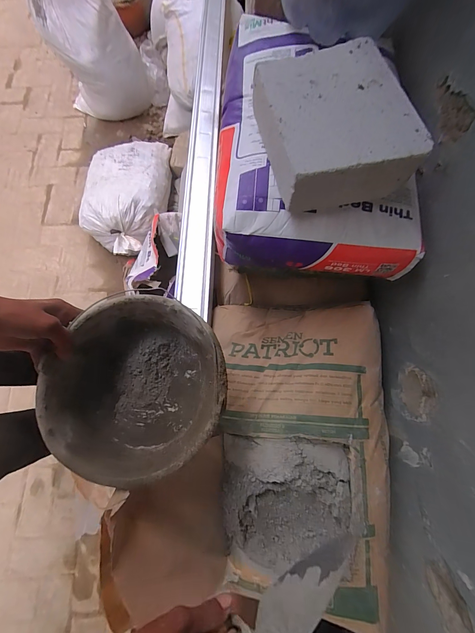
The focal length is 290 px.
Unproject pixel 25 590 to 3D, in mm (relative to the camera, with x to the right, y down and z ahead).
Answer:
(-631, 815, 850)

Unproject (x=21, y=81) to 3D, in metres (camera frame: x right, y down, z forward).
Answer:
(-1.117, -1.212, 1.473)

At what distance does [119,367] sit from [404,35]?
826mm

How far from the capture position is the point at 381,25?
538 mm

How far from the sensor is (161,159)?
1168mm

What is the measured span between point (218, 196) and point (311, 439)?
44.1 cm

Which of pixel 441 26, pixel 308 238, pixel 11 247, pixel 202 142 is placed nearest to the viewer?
pixel 308 238

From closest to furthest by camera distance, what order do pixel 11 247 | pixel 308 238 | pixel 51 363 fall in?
pixel 51 363, pixel 308 238, pixel 11 247

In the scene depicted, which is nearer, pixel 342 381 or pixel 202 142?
pixel 342 381

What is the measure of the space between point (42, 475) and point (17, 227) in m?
0.99

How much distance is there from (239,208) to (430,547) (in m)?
0.68

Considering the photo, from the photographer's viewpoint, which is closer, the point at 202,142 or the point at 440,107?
the point at 440,107

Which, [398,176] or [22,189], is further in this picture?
[22,189]

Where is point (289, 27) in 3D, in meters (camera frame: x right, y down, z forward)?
(0.101, -0.557, 0.549)

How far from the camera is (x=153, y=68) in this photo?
122.9cm

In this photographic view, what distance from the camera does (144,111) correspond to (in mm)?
1399

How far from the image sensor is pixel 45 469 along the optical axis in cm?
95.0

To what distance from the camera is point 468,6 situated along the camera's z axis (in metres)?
0.47

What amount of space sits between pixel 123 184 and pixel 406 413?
1.17 meters

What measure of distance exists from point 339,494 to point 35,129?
1.87 metres

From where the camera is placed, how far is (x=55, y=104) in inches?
56.94

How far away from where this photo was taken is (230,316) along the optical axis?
25.00 inches

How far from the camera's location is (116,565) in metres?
0.36
